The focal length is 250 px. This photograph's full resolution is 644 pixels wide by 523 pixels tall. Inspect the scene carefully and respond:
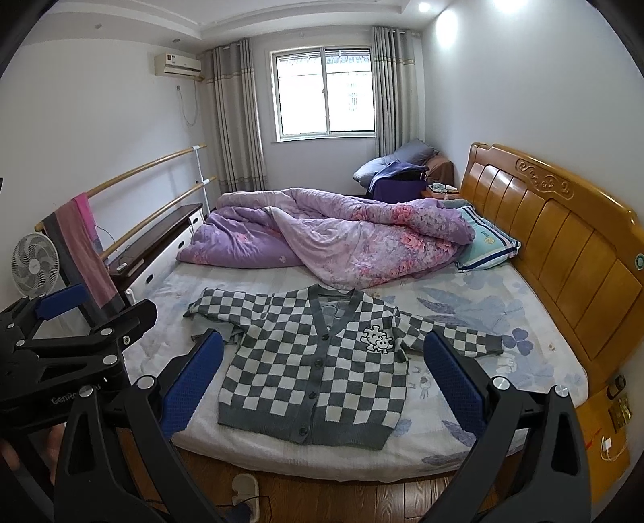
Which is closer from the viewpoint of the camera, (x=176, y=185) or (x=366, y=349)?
(x=366, y=349)

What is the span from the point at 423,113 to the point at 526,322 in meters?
3.240

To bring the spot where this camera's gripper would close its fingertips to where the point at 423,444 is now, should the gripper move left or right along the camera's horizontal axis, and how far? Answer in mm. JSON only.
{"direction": "right", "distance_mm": 267}

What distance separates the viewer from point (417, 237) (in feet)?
3.708

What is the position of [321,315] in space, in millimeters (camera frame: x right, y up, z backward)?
(-6, -208, -953)

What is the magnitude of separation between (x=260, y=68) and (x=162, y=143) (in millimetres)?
1769

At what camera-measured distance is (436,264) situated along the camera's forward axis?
1.111 m

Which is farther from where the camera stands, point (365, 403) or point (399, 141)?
point (399, 141)

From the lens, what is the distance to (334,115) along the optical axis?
3.146 meters

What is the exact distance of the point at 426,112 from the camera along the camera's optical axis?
2792 millimetres

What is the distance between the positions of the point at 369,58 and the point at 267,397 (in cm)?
394.7

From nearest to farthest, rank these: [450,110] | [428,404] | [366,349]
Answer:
[428,404]
[366,349]
[450,110]

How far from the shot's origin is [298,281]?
3.792ft

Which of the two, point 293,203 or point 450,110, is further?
point 450,110

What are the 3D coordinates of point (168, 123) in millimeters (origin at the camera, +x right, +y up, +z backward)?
(-1941, 1735, -2286)

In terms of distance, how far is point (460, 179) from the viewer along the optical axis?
2.139m

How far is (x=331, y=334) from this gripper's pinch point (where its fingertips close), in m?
0.770

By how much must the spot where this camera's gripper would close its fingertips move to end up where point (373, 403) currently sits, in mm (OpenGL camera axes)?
(143, -369, -489)

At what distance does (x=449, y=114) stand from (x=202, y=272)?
2806mm

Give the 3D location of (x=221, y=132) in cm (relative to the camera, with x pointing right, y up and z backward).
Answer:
(-151.9, 194.1, -311.5)

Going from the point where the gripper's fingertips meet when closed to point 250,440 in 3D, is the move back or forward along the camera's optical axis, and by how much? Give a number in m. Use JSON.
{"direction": "forward", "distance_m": 0.411}

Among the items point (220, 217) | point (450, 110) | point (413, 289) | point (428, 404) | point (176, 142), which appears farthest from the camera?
point (176, 142)

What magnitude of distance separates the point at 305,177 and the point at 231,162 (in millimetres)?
1169

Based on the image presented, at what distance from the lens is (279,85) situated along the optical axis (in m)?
2.952

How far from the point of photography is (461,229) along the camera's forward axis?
106.1 centimetres

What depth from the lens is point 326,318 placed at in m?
0.943

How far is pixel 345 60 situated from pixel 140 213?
3.319 meters
